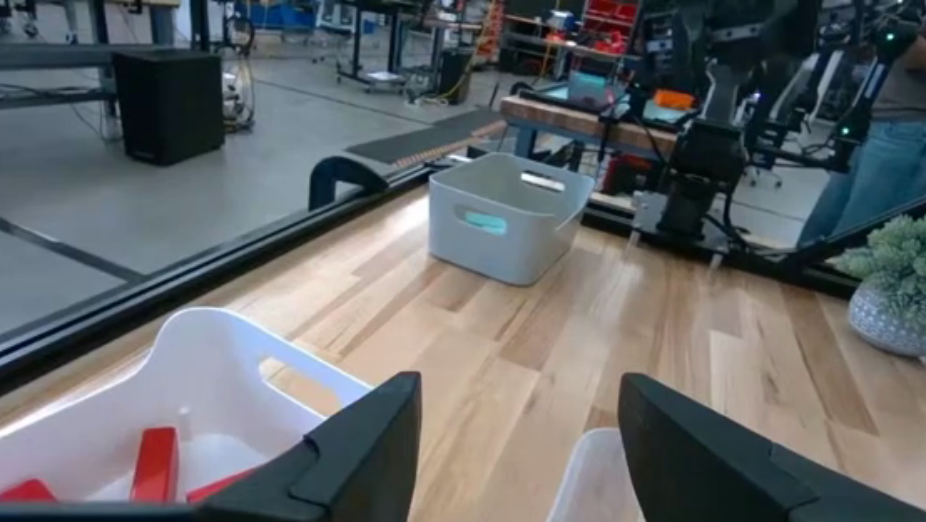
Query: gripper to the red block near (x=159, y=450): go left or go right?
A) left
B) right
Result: A
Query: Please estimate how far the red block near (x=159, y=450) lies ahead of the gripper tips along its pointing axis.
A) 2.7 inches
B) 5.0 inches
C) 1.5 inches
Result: B
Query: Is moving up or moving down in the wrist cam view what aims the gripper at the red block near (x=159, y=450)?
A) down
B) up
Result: A
